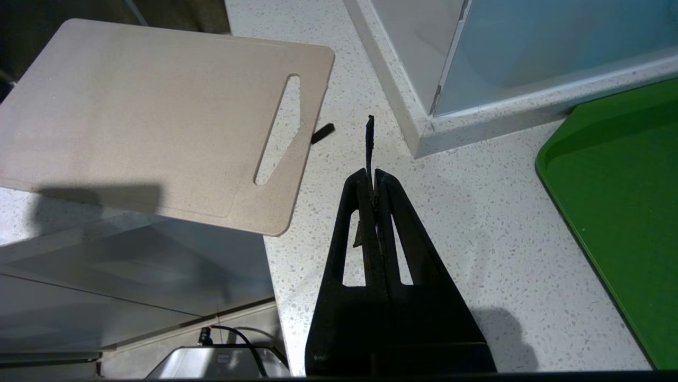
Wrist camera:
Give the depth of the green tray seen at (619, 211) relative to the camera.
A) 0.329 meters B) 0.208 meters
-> A)
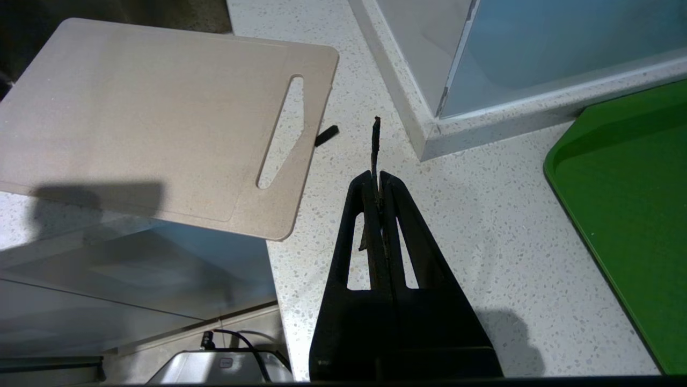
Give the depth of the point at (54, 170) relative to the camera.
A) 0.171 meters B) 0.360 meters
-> B)
